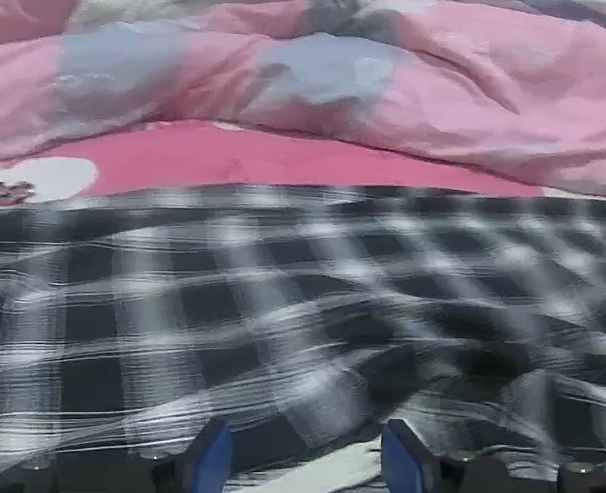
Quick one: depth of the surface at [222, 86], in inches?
23.6 in.
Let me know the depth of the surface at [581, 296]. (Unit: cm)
34.5 cm.
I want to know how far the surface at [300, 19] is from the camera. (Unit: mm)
664 mm.
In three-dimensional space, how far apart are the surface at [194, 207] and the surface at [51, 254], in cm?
11.5 cm.
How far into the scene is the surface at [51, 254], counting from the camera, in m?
0.315 m.
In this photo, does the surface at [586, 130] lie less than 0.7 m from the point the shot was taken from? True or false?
True.
